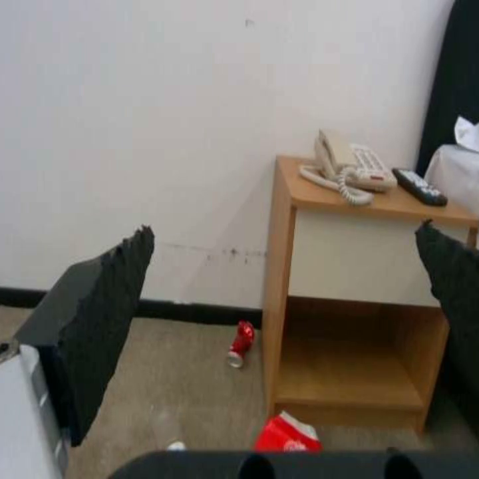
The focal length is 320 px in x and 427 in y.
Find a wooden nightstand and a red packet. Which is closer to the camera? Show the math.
Wooden nightstand: pixel (356, 328), depth ≈ 103.2 cm
Red packet: pixel (283, 433), depth ≈ 76.5 cm
Depths: 76.5 < 103.2
Closer: red packet
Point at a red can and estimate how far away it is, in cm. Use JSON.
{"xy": [243, 341], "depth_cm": 100.0}
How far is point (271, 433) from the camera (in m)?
0.767
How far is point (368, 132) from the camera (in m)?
0.943
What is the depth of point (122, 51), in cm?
85.1
